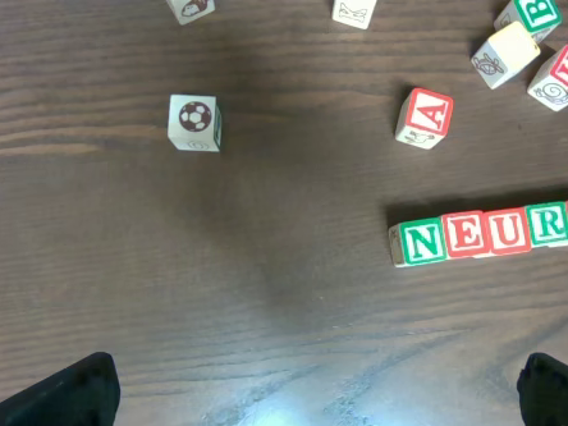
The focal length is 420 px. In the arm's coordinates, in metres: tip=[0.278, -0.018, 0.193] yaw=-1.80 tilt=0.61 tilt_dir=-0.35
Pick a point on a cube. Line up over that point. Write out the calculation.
Cube: pixel (426, 118)
Spot straight below the gripper: (291, 321)
Gap right in the image ≈ 0.090 m
Gap up in the image ≈ 0.139 m
Image right, in the arm's axes = (cos(yaw), sin(yaw)) = (cos(-1.80), sin(-1.80)) = (-0.227, -0.974)
Image up, in the arm's axes = (-sin(yaw), cos(yaw)) = (0.974, -0.227)
Move = gap right * image right + gap up * image up = 0.090 * (-0.227, -0.974) + 0.139 * (0.974, -0.227) = (0.115, -0.119) m
Goal = tip + move = (0.278, -0.018) + (0.115, -0.119) = (0.393, -0.137) m
Distance to move = sqrt(0.115^2 + (-0.119)^2) = 0.165 m
Already lined up (within 0.02 m)? 0.165 >= 0.02, so no
